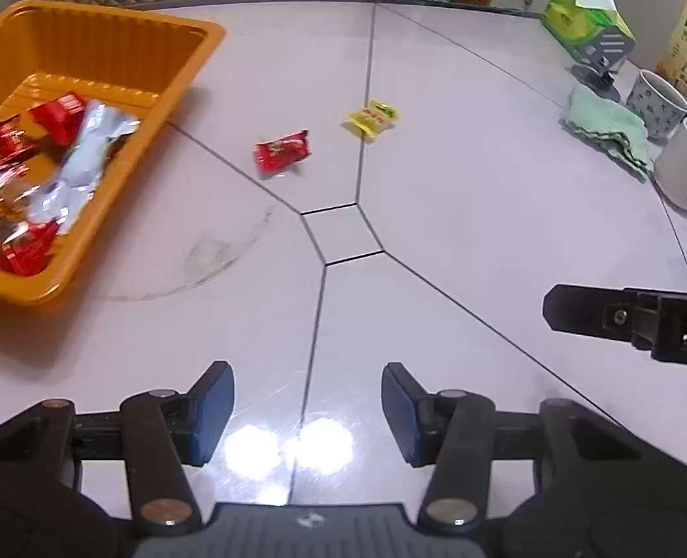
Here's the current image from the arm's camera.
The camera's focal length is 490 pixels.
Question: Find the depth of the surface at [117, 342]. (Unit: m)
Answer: 0.254 m

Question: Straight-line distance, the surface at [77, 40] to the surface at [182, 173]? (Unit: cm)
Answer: 17.1 cm

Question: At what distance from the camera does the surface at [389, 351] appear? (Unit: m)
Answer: 0.294 m

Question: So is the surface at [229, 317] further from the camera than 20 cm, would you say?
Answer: yes

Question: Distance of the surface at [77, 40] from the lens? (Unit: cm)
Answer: 33.9 cm

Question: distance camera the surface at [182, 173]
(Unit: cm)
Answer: 33.4 cm

